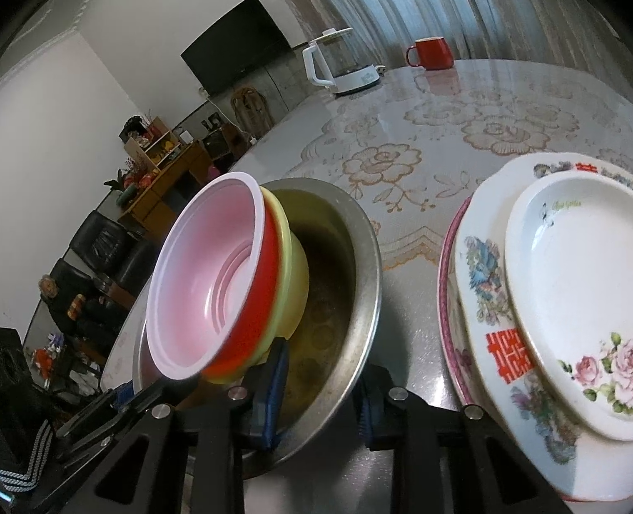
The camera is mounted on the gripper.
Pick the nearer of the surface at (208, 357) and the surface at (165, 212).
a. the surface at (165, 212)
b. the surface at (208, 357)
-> b. the surface at (208, 357)
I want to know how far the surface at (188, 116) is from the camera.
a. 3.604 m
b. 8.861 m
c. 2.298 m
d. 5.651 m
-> c. 2.298 m
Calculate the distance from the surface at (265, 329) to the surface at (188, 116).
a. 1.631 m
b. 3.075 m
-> b. 3.075 m
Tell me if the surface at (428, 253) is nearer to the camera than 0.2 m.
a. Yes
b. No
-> a. Yes
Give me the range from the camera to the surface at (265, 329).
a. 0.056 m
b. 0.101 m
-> b. 0.101 m
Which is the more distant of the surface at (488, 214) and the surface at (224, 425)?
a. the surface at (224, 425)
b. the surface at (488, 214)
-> b. the surface at (488, 214)
